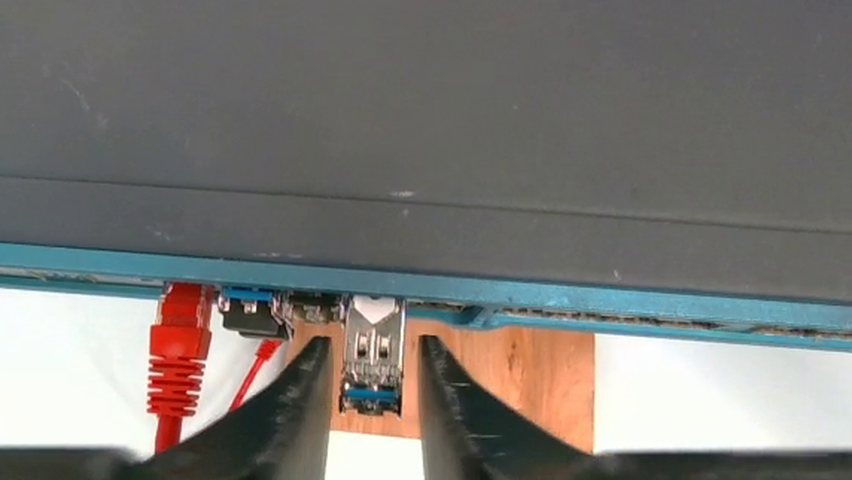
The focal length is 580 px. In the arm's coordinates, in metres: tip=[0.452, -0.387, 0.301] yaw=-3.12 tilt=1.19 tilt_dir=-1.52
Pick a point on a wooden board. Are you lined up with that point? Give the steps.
Wooden board: pixel (539, 371)
Going straight down, the gripper lands at: (373, 349)
Gap right in the image ~ 0.100 m
Gap up in the image ~ 0.033 m (measured in the arm's xy plane; from this camera angle, the point appears below the landing spot)
Image right, in the arm's axes = (cos(yaw), sin(yaw)) = (cos(-3.12), sin(-3.12)) = (-1.000, -0.022)
Image up, in the arm's axes = (-sin(yaw), cos(yaw)) = (0.022, -1.000)
Move = gap right * image right + gap up * image up = 0.100 * (-1.000, -0.022) + 0.033 * (0.022, -1.000) = (-0.099, -0.035) m
New position = tip + move = (0.452, -0.387) + (-0.099, -0.035) = (0.353, -0.422) m
Length of the move = sqrt((-0.099)**2 + (-0.035)**2) = 0.105 m
Lined up (within 0.02 m)? 0.105 >= 0.02, so no
